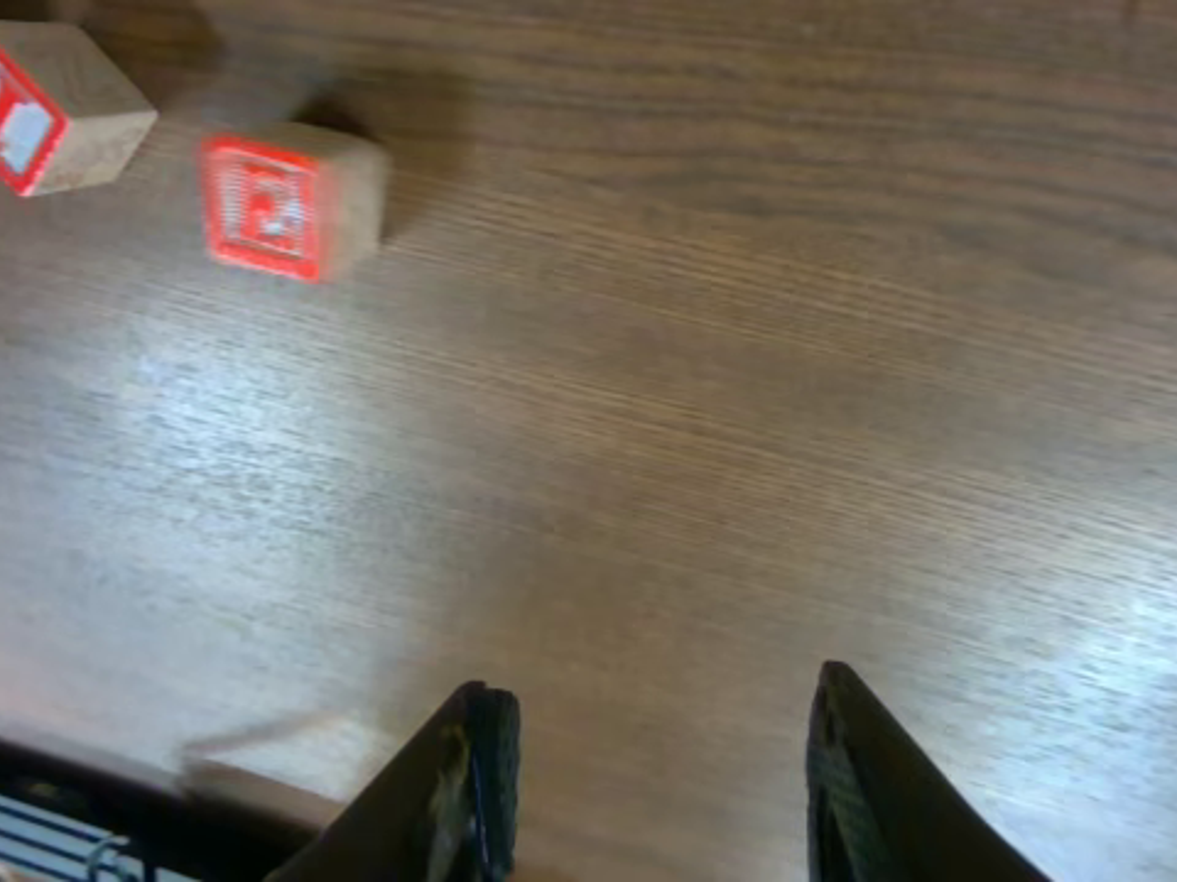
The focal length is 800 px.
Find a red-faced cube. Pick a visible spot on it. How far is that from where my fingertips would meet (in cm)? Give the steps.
Where the fingertips would meet: pixel (626, 723), depth ≈ 9.5 cm
Red-faced cube: pixel (293, 175), depth ≈ 19.0 cm
Forward = object depth − fingertip depth = 19.0 − 9.5 = 9.5 cm
Right of the fingertips ≈ -8.1 cm
Down from the fingertips ≈ -9.8 cm
Distance = √(forward² + right² + down²) = √(9.5² + (-8.1)² + (-9.8)²) = 15.9 cm
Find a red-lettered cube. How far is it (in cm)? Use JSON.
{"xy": [40, 101], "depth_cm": 19.1}
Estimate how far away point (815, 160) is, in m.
0.19
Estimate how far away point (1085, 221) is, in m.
0.18
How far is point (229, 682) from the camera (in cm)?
32.3
